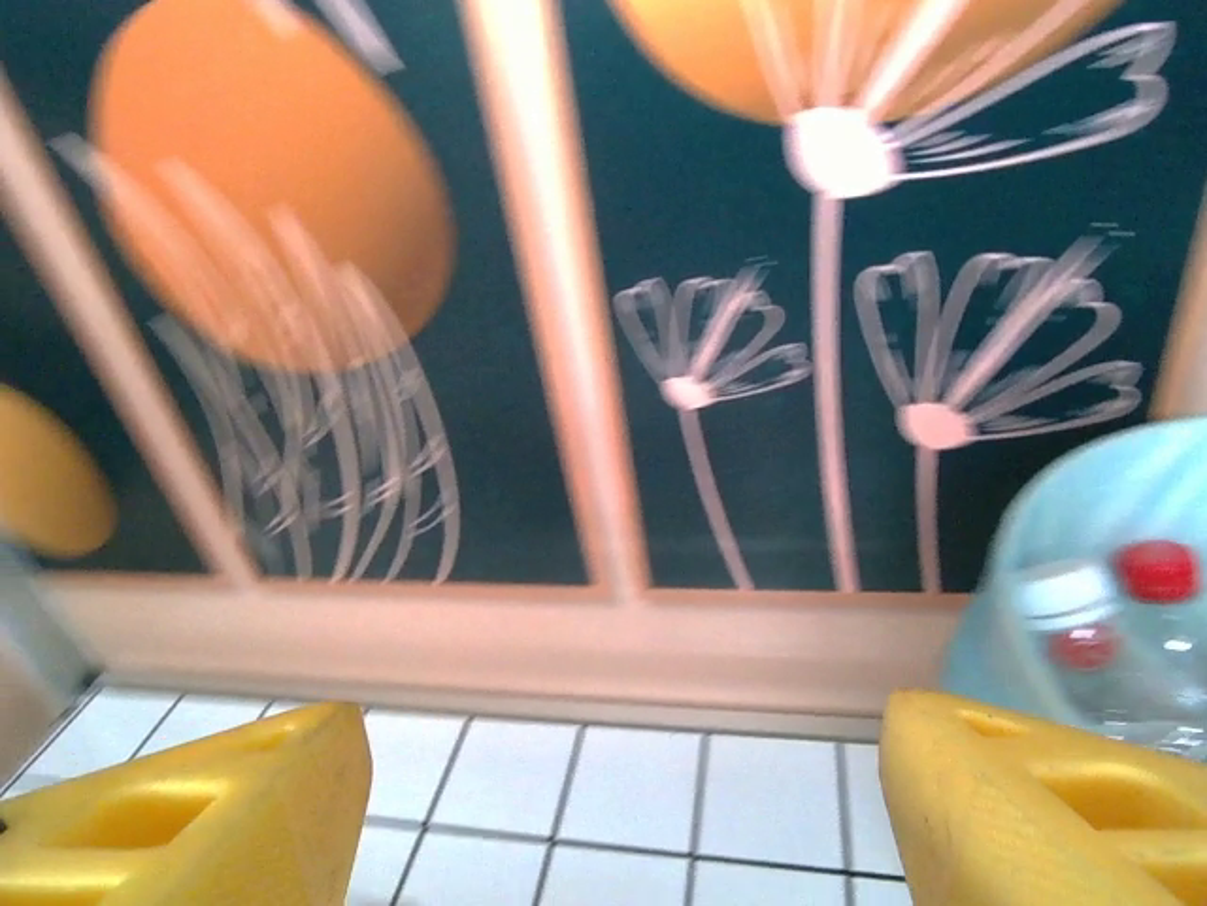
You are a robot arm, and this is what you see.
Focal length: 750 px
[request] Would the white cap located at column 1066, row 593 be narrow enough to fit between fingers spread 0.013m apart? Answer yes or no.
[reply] No
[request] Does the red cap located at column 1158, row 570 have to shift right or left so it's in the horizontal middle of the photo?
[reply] left
